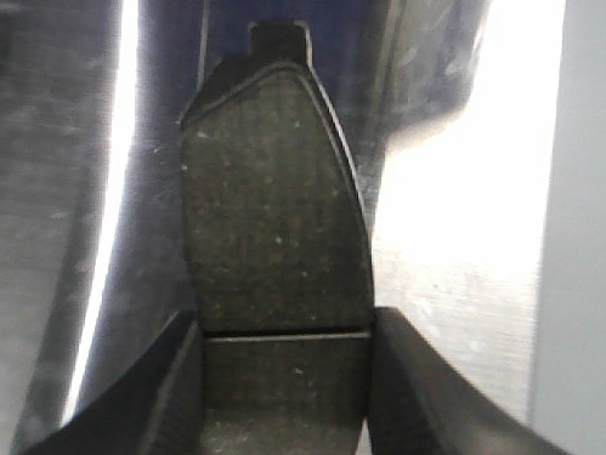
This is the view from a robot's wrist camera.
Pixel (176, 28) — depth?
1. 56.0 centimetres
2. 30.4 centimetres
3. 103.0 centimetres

2

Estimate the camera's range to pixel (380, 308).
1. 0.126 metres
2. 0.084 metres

1

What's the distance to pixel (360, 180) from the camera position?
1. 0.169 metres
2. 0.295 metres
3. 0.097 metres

2

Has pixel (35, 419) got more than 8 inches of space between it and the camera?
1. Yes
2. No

1

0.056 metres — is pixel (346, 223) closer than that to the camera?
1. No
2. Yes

1

